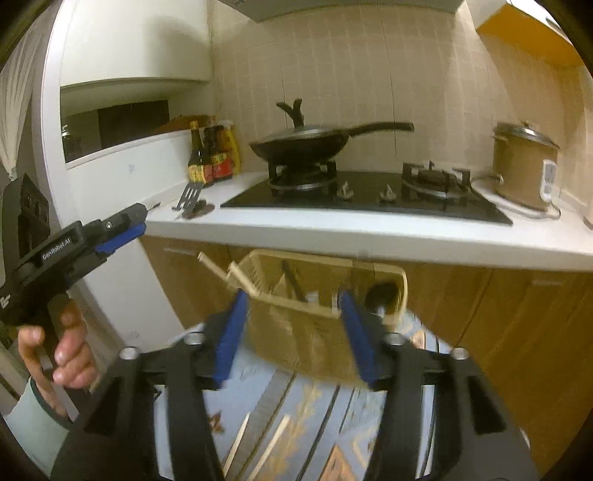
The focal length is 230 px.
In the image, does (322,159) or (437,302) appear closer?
(437,302)

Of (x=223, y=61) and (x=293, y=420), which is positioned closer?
(x=293, y=420)

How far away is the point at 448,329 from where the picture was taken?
0.425 meters

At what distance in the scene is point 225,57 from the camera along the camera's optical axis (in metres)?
0.792

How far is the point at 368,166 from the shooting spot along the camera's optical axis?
34.01 inches

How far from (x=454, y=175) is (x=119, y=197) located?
101.2 cm

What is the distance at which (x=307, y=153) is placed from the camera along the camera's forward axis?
0.574 metres

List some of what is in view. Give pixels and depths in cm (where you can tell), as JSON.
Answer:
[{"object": "yellow plastic utensil basket", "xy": [315, 326], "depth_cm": 20.0}, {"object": "white counter", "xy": [371, 233], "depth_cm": 37.2}, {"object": "black gas hob", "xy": [371, 196], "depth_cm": 51.4}, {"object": "brown rice cooker", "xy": [523, 167]}, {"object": "dark spoon bowl", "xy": [382, 292], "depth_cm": 20.9}, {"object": "lidded wok", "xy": [308, 143], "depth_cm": 53.7}]

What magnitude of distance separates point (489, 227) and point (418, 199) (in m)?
0.189

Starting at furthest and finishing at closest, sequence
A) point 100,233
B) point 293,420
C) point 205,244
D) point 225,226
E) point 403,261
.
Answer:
point 205,244, point 225,226, point 403,261, point 293,420, point 100,233

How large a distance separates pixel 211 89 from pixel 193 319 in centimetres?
104.8

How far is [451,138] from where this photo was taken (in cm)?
68.1

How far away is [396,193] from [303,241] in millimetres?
284

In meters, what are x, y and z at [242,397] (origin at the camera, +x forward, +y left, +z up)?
(0.244, 0.069, -0.207)

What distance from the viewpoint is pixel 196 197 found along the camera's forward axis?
0.517m

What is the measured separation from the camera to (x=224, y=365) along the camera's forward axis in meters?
0.071

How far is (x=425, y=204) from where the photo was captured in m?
0.455

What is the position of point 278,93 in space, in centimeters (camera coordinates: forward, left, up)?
(82.9, 7.0, 62.9)
